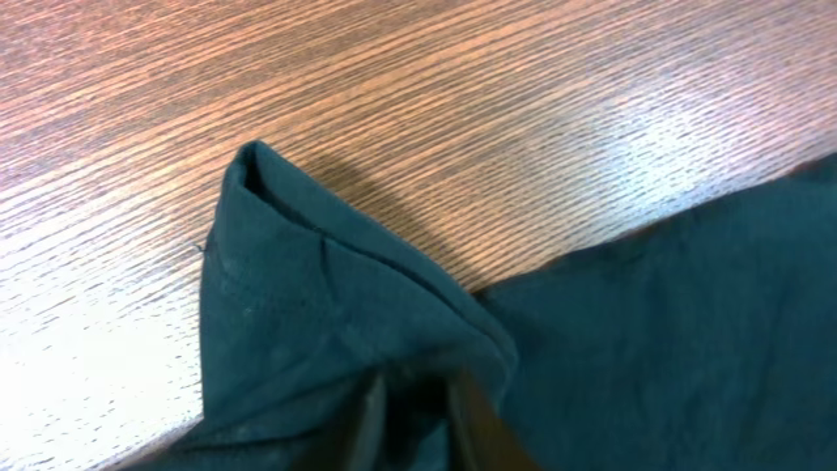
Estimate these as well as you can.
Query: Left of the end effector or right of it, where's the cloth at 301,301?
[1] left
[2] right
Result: [1]
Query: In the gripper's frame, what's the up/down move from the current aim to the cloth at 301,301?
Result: up 0.005m
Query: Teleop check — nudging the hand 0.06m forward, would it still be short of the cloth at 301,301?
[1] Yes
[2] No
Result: [2]
